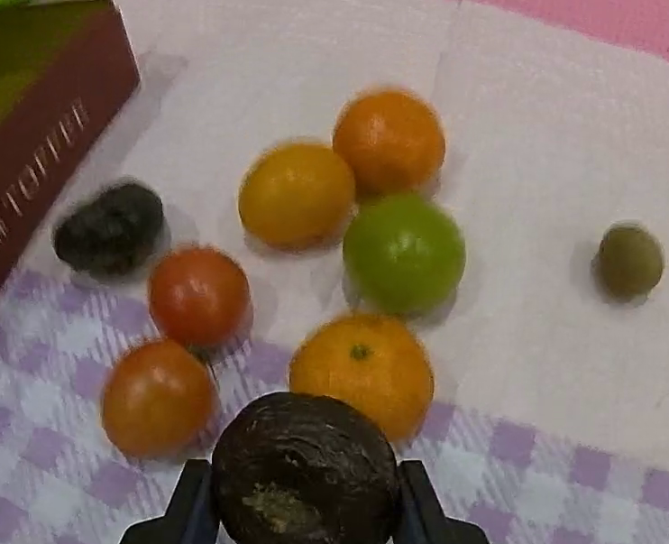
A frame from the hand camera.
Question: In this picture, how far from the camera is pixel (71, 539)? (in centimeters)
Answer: 13.1 centimeters or so.

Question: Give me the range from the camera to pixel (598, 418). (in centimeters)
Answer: 15.2 centimeters or so.

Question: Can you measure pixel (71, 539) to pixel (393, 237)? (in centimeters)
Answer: Straight line: 12.5 centimeters.

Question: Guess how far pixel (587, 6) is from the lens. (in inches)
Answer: The camera is 11.8 inches from pixel (587, 6).

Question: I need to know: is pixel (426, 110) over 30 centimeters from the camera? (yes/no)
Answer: no

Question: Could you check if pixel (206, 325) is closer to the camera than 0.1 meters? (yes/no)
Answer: no

